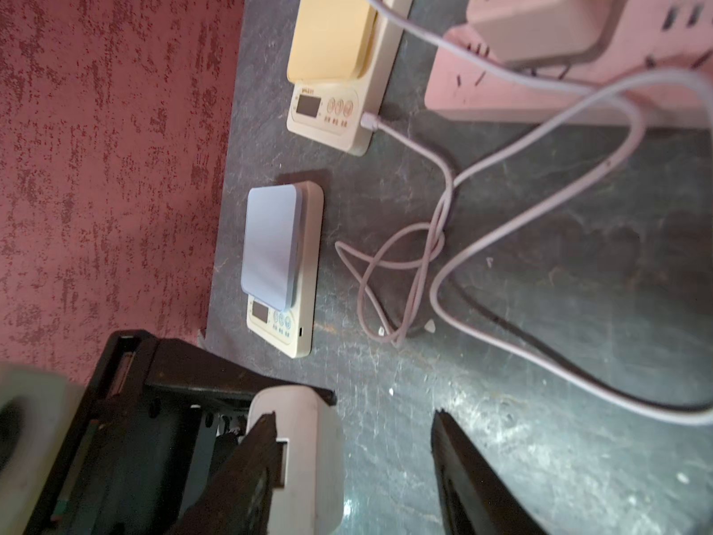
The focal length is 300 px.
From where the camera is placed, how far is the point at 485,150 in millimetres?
191

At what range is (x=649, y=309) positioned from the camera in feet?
0.438

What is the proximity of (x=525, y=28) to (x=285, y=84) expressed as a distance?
1.159ft

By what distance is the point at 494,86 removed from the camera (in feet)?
0.520

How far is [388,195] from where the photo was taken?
9.81 inches

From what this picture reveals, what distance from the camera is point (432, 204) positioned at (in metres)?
0.218

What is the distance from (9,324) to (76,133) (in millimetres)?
301

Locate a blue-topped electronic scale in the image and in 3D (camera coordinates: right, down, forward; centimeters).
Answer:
[280, 259], at (-8.1, -0.8, 31.5)

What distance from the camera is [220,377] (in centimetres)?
13.0

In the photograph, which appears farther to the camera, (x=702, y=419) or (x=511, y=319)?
(x=511, y=319)

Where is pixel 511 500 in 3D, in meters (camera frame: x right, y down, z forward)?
(0.032, 0.045, 0.064)

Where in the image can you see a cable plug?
(369, 121)

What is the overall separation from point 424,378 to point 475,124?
0.542ft

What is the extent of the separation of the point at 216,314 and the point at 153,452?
1.593 ft

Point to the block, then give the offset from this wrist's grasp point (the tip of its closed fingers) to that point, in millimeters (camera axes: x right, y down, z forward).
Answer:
[302,444], offset (-16, 6, 4)

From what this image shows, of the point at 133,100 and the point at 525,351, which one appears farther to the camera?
the point at 133,100

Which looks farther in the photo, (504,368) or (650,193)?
(504,368)

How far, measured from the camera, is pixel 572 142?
0.156 metres

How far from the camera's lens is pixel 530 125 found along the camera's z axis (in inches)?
6.72

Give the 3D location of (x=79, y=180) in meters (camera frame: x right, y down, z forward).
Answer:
(-0.453, -0.133, 0.475)
